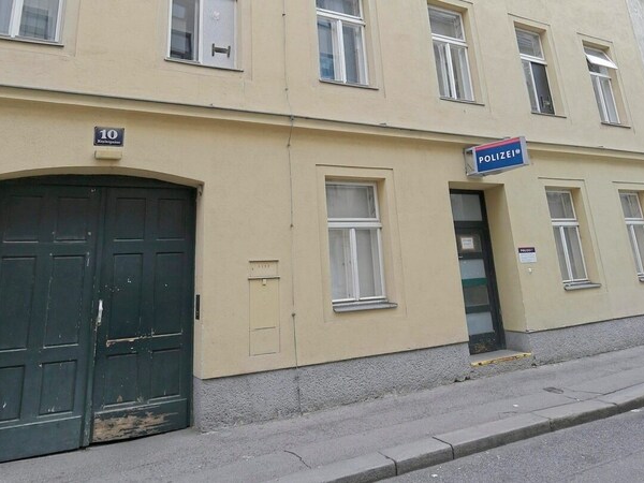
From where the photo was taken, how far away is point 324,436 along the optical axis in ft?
14.7

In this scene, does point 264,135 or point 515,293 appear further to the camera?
point 515,293

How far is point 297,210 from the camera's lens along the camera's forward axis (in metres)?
5.65

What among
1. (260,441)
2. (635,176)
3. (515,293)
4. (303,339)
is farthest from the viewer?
(635,176)

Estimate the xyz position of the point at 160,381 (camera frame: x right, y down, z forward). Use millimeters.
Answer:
(-2030, 1760, 4969)

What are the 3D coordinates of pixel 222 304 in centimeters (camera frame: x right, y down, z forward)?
(-126, 80, 503)

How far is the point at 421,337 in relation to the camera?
605 centimetres

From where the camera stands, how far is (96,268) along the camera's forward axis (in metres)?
4.85

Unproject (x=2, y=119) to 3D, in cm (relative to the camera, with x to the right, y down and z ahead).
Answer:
(-362, -138, 449)

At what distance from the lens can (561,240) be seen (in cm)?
800

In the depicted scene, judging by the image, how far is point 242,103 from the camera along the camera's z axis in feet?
18.4

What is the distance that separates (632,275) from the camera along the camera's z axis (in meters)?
8.28

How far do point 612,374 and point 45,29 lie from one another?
9.59 metres

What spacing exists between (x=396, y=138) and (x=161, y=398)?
16.8 feet

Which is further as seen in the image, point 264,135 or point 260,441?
point 264,135

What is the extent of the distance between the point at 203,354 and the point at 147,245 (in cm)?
161

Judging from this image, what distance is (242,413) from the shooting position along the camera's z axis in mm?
4885

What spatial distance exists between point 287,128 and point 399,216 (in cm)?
222

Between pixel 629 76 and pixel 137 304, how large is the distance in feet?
39.8

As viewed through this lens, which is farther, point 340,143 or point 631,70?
point 631,70

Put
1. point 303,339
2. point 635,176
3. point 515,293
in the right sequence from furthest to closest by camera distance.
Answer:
point 635,176, point 515,293, point 303,339

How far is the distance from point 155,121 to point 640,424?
6974 mm

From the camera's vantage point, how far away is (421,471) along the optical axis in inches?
149
